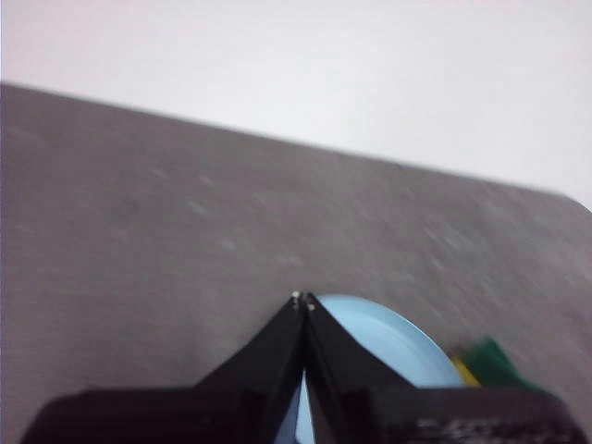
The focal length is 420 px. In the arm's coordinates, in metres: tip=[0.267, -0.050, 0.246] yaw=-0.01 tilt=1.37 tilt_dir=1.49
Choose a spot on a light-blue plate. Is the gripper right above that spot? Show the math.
Light-blue plate: at (388, 348)
Going straight down, the gripper lands: below the image
Error right in the image ≈ 0.171 m
Error up in the image ≈ 0.212 m
Image right, in the arm's axes = (cos(yaw), sin(yaw)) = (cos(-0.01), sin(-0.01)) = (1.000, -0.010)
Image up, in the arm's axes = (-sin(yaw), cos(yaw)) = (0.010, 1.000)
Move = error right * image right + error up * image up = 0.171 * (1.000, -0.010) + 0.212 * (0.010, 1.000) = (0.173, 0.210) m
Goal = tip + move = (0.267, -0.050) + (0.173, 0.210) = (0.440, 0.160) m
Distance to move = sqrt(0.173^2 + 0.210^2) = 0.272 m
Lined up (within 0.02 m)? 0.272 >= 0.02, so no
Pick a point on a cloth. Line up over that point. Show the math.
Cloth: at (489, 359)
Going straight down, the gripper lands: below the image
Error right in the image ≈ 0.291 m
Error up in the image ≈ 0.218 m
Image right, in the arm's axes = (cos(yaw), sin(yaw)) = (cos(-0.01), sin(-0.01)) = (1.000, -0.010)
Image up, in the arm's axes = (-sin(yaw), cos(yaw)) = (0.010, 1.000)
Move = error right * image right + error up * image up = 0.291 * (1.000, -0.010) + 0.218 * (0.010, 1.000) = (0.293, 0.215) m
Goal = tip + move = (0.267, -0.050) + (0.293, 0.215) = (0.560, 0.165) m
Distance to move = sqrt(0.293^2 + 0.215^2) = 0.363 m
Lined up before moving (within 0.02 m)? 0.363 >= 0.02, so no
